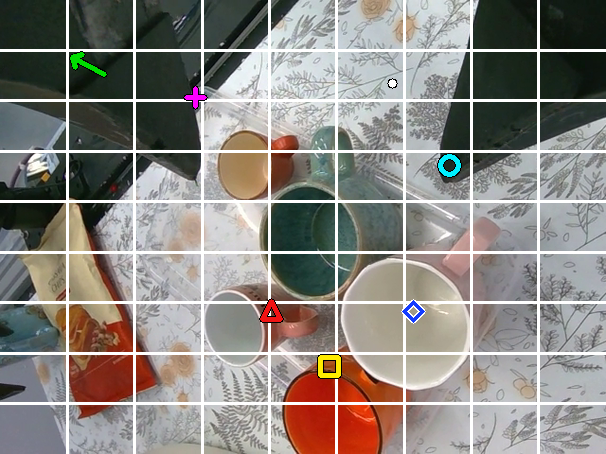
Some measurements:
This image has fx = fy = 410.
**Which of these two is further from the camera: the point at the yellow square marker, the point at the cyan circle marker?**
point at the yellow square marker

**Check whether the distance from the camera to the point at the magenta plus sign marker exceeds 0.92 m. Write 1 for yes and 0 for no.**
0

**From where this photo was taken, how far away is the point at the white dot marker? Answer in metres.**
0.353

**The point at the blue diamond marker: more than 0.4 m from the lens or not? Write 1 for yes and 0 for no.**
0

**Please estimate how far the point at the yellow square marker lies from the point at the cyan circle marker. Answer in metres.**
0.224

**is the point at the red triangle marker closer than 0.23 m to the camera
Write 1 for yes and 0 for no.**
0

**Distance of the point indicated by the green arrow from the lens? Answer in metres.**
0.072

